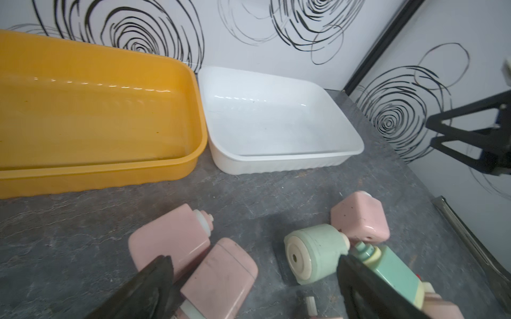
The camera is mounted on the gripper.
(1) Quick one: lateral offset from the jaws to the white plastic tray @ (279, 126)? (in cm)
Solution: Maybe 6.6 centimeters right.
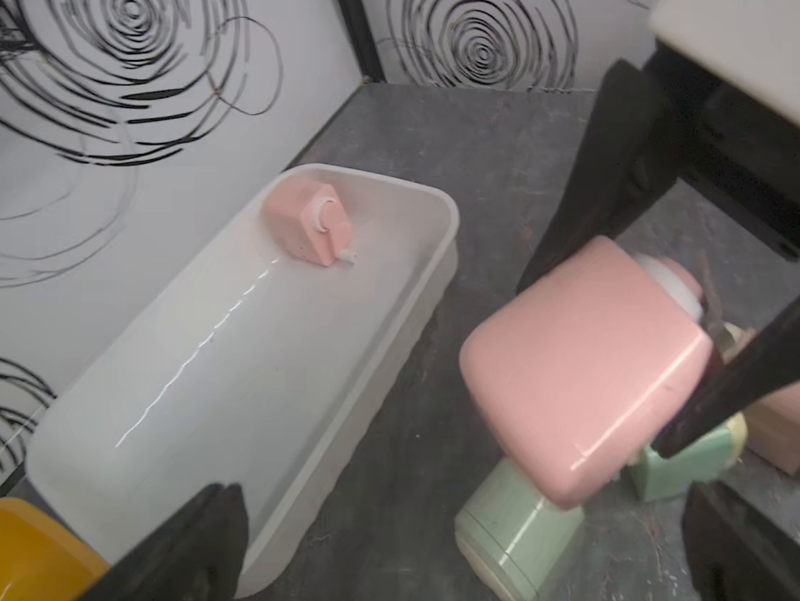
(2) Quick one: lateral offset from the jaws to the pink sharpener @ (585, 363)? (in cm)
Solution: Maybe 3.5 centimeters right.
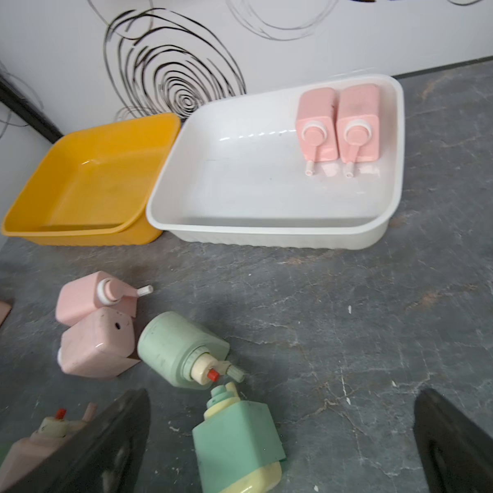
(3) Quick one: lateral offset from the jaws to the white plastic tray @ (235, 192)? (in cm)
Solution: Maybe 8.0 centimeters left.
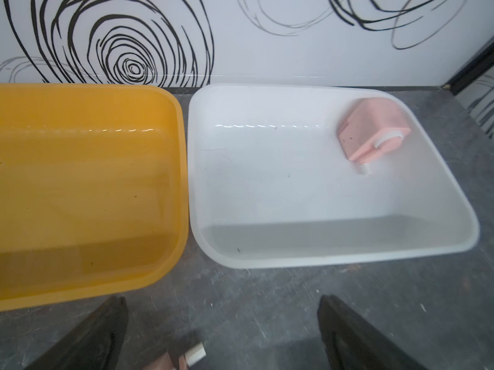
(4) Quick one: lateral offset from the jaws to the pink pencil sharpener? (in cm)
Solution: Maybe 22.5 centimeters right.
